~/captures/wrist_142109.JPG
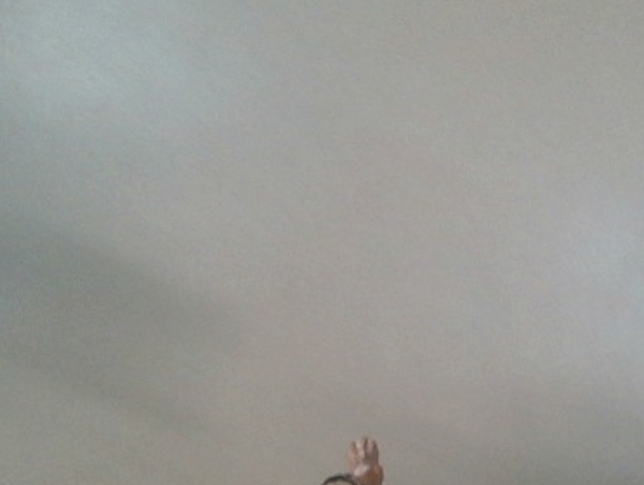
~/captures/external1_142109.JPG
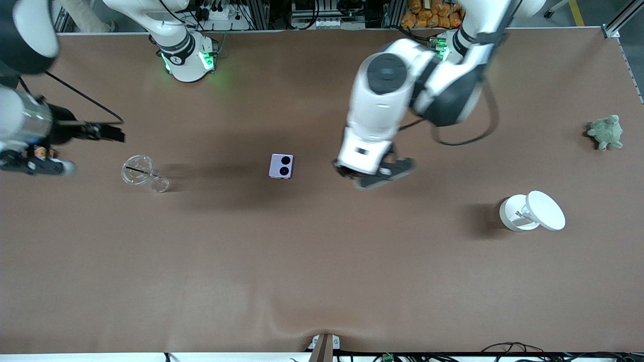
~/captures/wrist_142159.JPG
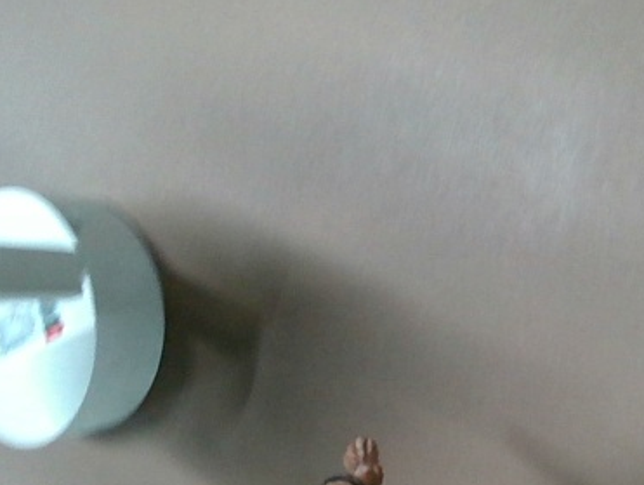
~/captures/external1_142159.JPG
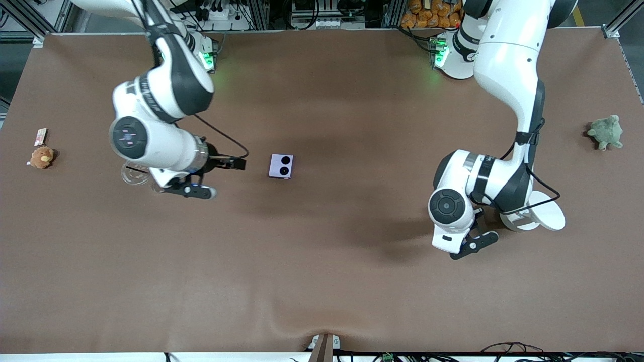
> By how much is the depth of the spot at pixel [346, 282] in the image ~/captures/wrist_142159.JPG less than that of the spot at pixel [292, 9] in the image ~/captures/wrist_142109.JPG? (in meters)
0.173
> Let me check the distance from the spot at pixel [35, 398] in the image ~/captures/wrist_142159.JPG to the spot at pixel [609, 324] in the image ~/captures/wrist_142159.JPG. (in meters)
0.253
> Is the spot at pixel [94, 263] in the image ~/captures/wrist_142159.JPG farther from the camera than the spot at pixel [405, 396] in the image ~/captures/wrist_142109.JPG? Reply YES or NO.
NO
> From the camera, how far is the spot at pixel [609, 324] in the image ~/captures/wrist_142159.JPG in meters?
0.207
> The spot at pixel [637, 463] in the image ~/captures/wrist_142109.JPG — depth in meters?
0.425
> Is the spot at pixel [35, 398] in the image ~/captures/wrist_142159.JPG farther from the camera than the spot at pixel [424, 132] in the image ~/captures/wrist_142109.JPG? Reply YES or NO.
NO
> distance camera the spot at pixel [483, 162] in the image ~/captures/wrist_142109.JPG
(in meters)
0.429
